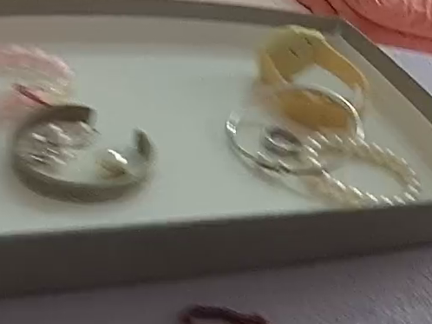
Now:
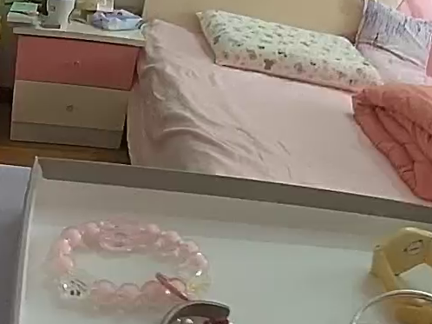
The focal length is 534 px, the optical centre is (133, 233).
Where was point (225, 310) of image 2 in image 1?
[89, 111]
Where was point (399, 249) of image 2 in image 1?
[285, 50]
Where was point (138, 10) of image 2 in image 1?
out of view
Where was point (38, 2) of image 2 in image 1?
out of view
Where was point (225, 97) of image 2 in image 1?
out of view
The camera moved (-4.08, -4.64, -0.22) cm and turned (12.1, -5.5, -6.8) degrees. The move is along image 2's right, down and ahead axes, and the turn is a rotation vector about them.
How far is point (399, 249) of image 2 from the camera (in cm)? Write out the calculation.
Same point in image 1: (285, 50)
Lens distortion: too large to triangulate
Depth ≈ 32.7 cm
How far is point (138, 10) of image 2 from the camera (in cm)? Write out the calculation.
Same point in image 1: out of view, so can't triangulate
Depth ≈ 205.1 cm
